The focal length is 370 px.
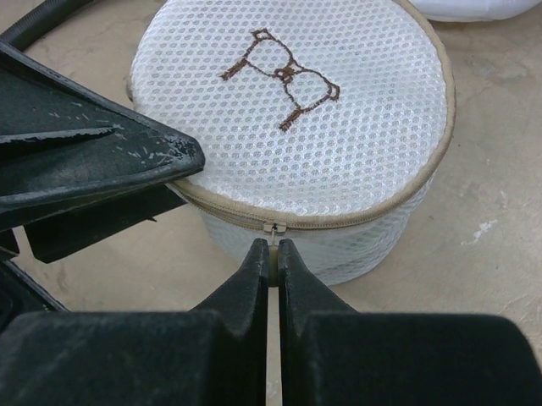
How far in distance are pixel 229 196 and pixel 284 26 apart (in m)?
0.094

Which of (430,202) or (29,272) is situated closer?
(430,202)

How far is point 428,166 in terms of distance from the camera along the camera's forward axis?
0.161 m

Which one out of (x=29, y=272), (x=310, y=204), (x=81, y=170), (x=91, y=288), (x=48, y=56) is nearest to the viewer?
(x=81, y=170)

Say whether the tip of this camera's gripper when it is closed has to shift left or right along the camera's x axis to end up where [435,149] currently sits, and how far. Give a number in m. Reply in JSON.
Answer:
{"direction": "right", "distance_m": 0.073}

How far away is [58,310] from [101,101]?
289 mm

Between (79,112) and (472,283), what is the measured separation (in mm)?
258

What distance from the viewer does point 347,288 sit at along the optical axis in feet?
0.907

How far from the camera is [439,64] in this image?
18.0 cm

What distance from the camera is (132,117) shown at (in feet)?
0.463

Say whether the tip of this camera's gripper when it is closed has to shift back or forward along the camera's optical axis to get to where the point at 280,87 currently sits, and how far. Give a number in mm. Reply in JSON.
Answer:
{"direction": "forward", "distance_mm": 23}

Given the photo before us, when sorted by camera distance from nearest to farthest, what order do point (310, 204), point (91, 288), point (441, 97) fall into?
point (310, 204)
point (441, 97)
point (91, 288)

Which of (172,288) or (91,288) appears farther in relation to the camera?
(91,288)

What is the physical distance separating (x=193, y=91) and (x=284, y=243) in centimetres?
8.4

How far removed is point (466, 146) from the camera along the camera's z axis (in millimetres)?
278

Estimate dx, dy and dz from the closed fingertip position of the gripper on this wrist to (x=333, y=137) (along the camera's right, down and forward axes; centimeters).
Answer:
(2.6, -4.7, 1.4)

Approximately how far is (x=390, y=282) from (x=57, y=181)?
225 millimetres

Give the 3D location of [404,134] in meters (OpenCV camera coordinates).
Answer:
(0.060, -0.031, 0.166)

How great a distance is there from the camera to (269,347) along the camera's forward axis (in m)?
0.086

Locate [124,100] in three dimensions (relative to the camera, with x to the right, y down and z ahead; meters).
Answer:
(-0.156, -0.110, 0.396)

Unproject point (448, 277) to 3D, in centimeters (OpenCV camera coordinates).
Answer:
(12.7, 5.3, 25.8)

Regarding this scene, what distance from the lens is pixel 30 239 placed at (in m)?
0.168

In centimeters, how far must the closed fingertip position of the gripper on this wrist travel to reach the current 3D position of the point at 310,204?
2.3

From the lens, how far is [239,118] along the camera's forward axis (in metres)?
0.166

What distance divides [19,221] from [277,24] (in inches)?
5.63

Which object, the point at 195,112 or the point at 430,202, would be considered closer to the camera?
the point at 195,112

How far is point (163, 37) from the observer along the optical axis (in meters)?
0.179
